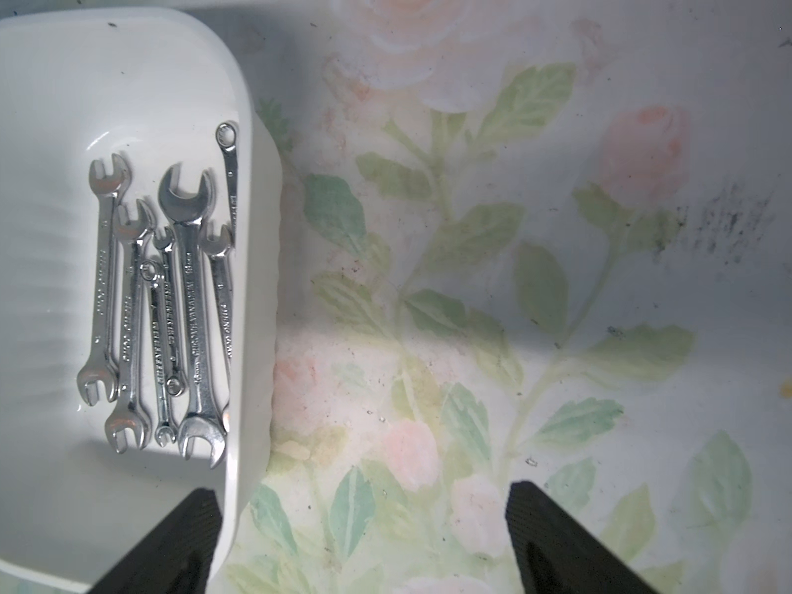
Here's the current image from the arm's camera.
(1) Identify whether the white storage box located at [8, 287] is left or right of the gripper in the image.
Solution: left
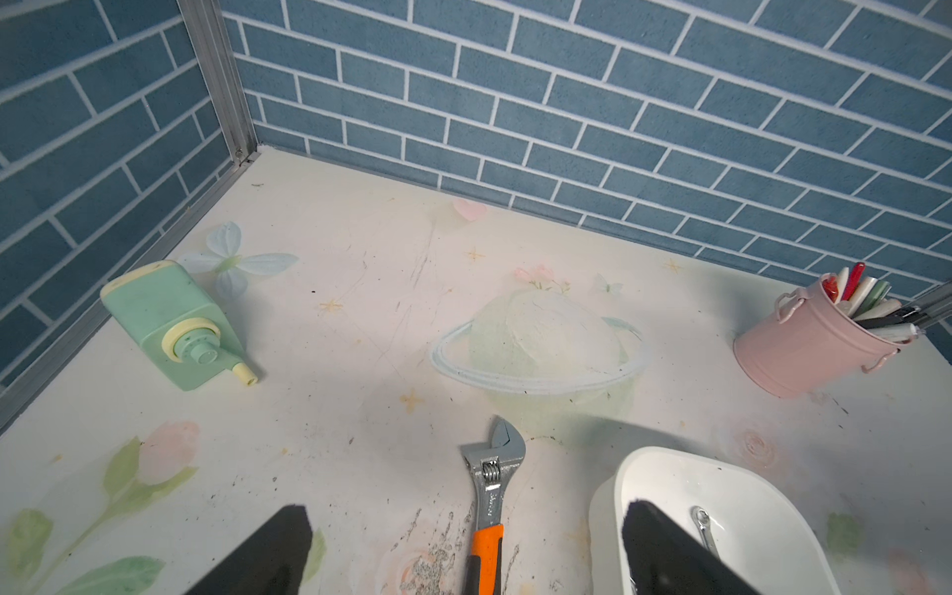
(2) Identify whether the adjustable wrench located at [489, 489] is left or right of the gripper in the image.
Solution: right
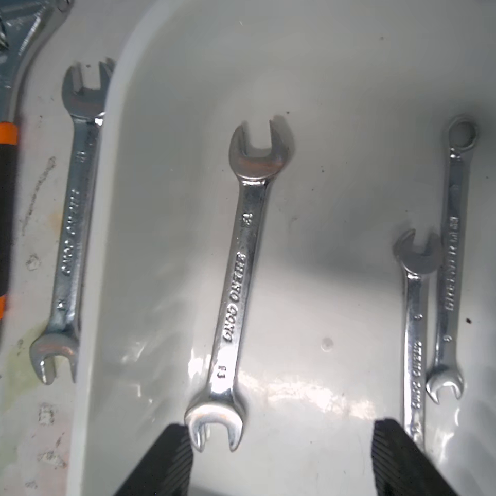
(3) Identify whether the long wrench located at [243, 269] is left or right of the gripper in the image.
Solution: left
